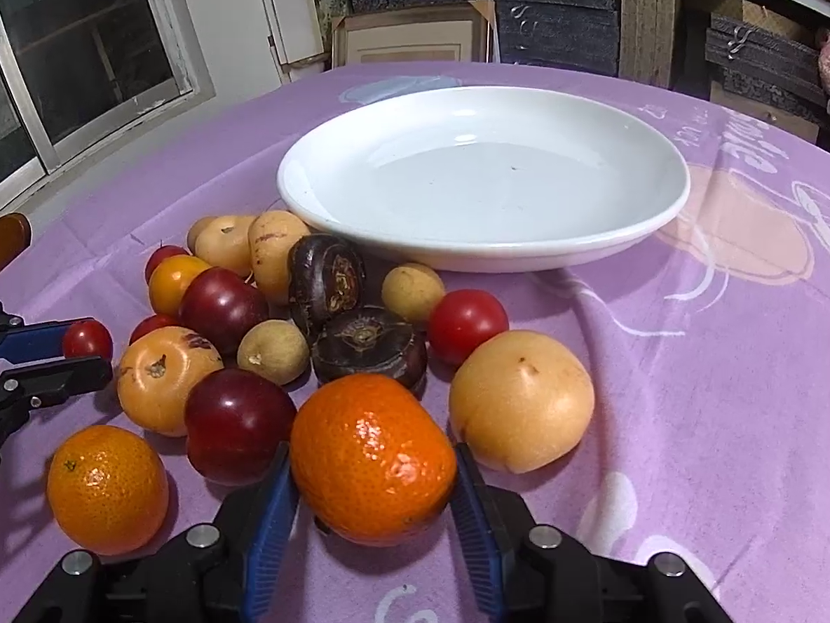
Question: If the wrist camera were rolled a half turn about its viewing axis before the shot, which side of the pale yellow round fruit at pixel (520, 397) would the tangerine at pixel (372, 457) appear on, left or right?
Answer: right

Question: If the tangerine at pixel (372, 457) is going to bump into the pale yellow round fruit at pixel (520, 397) by moving sideways, it has to move which way in the picture, right or left?
Answer: right

